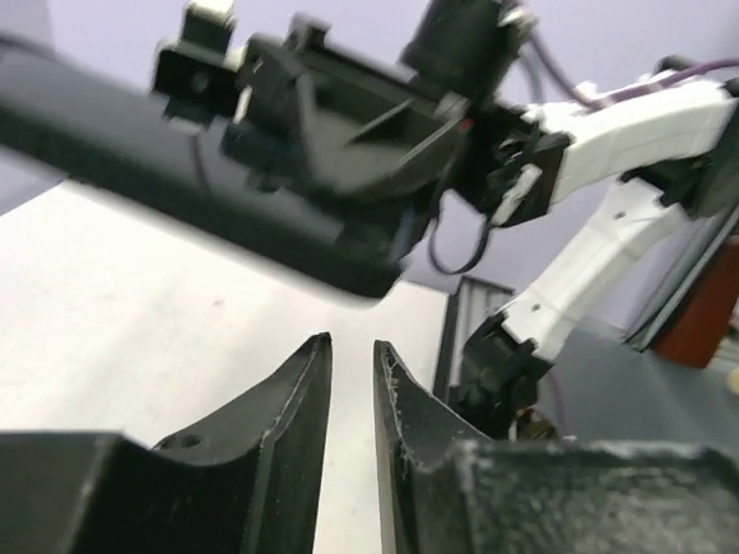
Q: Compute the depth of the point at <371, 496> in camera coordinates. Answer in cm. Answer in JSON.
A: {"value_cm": 51.0}
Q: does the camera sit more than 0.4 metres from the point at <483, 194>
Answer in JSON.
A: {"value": false}
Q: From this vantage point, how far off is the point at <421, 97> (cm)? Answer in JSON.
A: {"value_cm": 21.4}
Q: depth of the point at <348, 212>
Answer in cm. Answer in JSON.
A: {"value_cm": 14.0}
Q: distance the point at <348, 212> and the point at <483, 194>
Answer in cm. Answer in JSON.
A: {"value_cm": 19.2}
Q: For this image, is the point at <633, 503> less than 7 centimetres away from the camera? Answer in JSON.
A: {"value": true}
